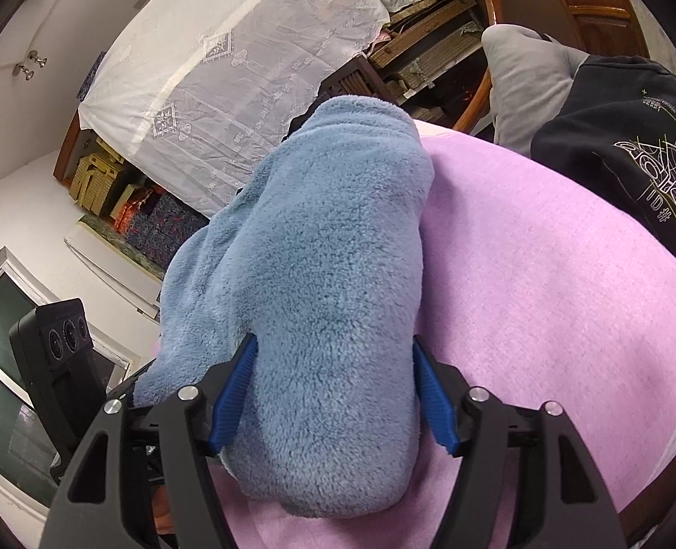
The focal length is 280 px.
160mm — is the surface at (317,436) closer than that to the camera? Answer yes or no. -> Yes
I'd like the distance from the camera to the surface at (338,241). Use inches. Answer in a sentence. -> From where the picture was taken, the surface at (338,241) is about 4.5in away.
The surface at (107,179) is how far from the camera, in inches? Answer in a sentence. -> Looking through the camera, the surface at (107,179) is about 46.3in away.
